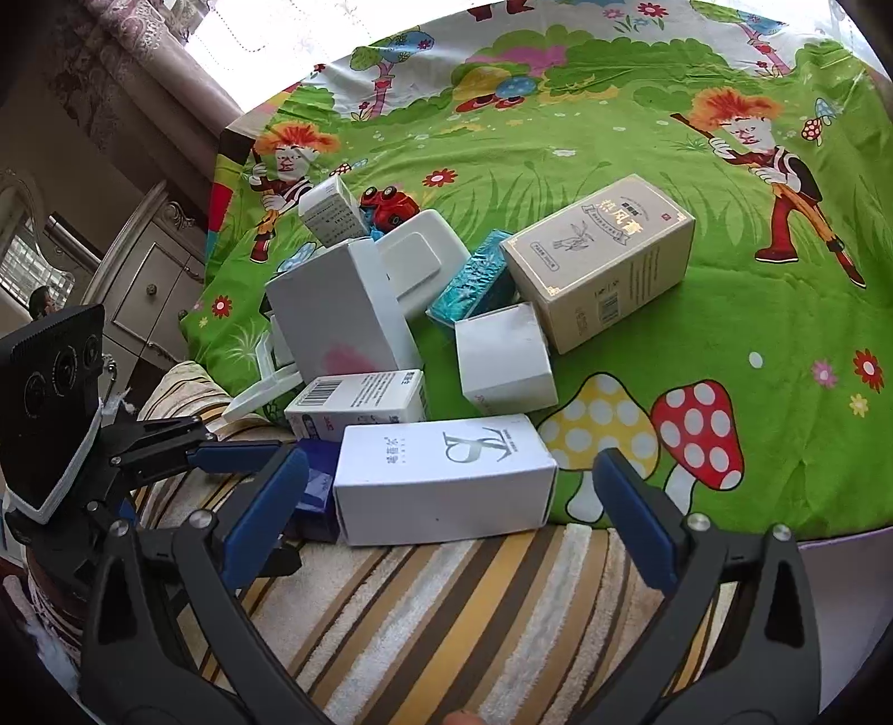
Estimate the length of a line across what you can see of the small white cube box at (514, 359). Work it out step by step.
Actual size: about 4.0 cm
Edges: (459, 371), (547, 352)
Size in pixels = sqrt((547 - 459)^2 + (371 - 352)^2) = 90 px
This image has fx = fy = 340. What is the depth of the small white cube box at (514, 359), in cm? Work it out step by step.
Distance from the camera = focal length * actual size / size in pixels = 340 * 4.0 / 90 = 15.1 cm
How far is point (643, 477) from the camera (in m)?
0.14
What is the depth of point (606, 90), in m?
0.29
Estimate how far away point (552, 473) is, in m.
0.12
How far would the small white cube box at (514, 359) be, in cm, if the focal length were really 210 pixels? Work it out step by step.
Distance from the camera = focal length * actual size / size in pixels = 210 * 4.0 / 90 = 9.3 cm
